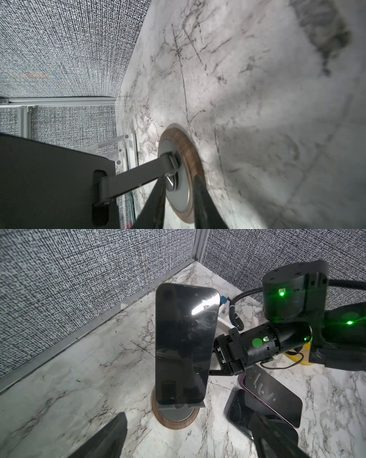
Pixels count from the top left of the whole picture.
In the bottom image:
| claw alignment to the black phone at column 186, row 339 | 0.1 cm to the left, 2.9 cm up |
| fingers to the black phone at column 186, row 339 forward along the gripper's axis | 6.8 cm |
